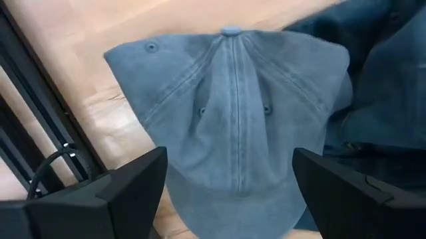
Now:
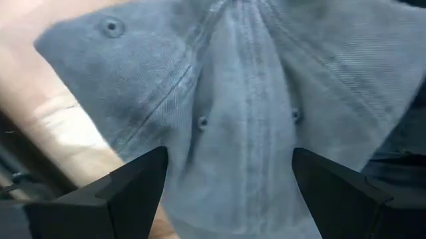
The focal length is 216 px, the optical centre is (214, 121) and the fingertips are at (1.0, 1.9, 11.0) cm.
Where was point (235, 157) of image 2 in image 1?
[223, 131]
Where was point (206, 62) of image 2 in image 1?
[207, 72]
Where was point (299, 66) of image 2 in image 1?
[269, 76]
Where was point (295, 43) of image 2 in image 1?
[267, 63]
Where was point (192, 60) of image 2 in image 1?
[197, 70]
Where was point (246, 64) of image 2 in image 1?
[232, 73]
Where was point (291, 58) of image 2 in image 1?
[264, 72]
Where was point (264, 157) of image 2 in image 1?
[242, 131]
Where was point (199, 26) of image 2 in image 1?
[205, 51]
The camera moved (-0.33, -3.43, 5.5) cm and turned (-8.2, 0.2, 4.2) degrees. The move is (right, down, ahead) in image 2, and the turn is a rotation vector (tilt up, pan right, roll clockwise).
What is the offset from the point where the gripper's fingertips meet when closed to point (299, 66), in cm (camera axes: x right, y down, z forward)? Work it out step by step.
Same point in image 1: (269, 76)
Lens distortion: small
With the camera's turn undone = (269, 76) rotated by (8.2, -0.2, -4.2) degrees = (266, 38)
Shift in x = 266 - 299 = -33 px
Pixels from centre = 266 - 214 = 52 px
Depth = (focal length · move right - pixels from centre · move ahead) / shift = (216 · (-0.33) - 52 · 5.5) / (-33) = (-71.28 - 286) / (-33) = -357.28 / (-33) = 10.8 cm
Right of the camera = (x - centre x) · depth / focal length = (299 - 214) · 10.8 / 216 = 4.3 cm
Down from the camera = (y - centre y) · depth / focal length = (66 - 121) · 10.8 / 216 = -2.8 cm
Offset = (right, down, depth) - fingertips = (4.3, -2.8, 10.8) - (1.0, 1.9, 11.0) = (3.3, -4.7, -0.2) cm
Between the fingers? no
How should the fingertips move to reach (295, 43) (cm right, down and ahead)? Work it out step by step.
Same point in image 1: (267, 63)
Lens distortion: small
With the camera's turn undone = (267, 63) rotated by (8.2, -0.2, -4.2) degrees = (263, 24)
Shift in x = 263 - 295 = -32 px
Pixels from centre = 263 - 214 = 49 px
Depth = (focal length · move right - pixels from centre · move ahead) / shift = (216 · (-0.33) - 49 · 5.5) / (-32) = (-71.28 - 269.5) / (-32) = -340.78 / (-32) = 10.6 cm
Right of the camera = (x - centre x) · depth / focal length = (295 - 214) · 10.6 / 216 = 4.0 cm
Down from the camera = (y - centre y) · depth / focal length = (43 - 121) · 10.6 / 216 = -3.8 cm
Offset = (right, down, depth) - fingertips = (4.0, -3.8, 10.6) - (1.0, 1.9, 11.0) = (3.0, -5.7, -0.4) cm
Between the fingers? no
